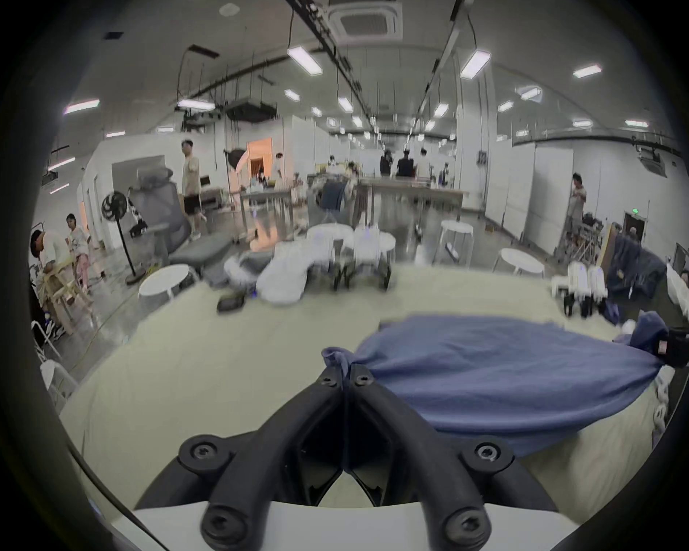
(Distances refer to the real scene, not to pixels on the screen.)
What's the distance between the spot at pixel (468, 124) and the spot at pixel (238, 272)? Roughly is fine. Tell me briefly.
Somewhere around 6390 mm.
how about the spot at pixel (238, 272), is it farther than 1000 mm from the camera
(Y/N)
N
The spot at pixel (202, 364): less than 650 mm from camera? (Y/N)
Y
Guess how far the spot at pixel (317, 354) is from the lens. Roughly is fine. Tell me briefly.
Roughly 412 mm.
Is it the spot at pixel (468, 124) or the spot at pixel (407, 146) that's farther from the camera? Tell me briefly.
The spot at pixel (407, 146) is further.
